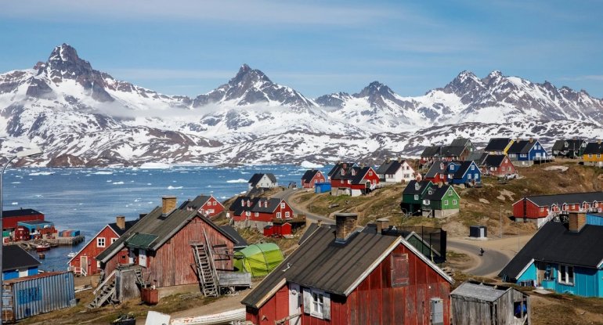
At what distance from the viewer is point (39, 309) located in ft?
154

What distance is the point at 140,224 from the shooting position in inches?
2141

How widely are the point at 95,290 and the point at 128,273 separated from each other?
306 inches

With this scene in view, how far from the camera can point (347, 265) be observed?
2964cm

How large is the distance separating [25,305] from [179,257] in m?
10.9

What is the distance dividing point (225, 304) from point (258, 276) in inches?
462

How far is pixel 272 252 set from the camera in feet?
179

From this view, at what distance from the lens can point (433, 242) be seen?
57469 millimetres

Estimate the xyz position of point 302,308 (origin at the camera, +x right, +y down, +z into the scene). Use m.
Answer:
(0.05, 6.72, 30.83)

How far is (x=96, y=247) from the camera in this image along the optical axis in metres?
73.1

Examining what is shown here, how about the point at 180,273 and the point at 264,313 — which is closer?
the point at 264,313

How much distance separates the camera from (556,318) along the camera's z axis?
34594 millimetres

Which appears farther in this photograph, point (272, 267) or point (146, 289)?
point (272, 267)

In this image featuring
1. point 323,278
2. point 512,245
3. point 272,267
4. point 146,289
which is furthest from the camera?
point 512,245

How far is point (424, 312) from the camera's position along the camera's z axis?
3053 cm

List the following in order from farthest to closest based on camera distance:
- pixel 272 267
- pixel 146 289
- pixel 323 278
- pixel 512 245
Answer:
pixel 512 245 → pixel 272 267 → pixel 146 289 → pixel 323 278

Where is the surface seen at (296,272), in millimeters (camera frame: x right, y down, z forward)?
(-242, 5211, 31734)

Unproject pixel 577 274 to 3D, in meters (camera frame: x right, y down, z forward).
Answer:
(17.79, 7.22, 43.03)

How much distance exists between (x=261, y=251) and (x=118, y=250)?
11280mm

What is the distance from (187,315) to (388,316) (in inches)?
555

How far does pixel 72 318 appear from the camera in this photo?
42781mm

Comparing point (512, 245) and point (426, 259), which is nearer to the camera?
point (426, 259)

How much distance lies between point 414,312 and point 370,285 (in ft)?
9.57
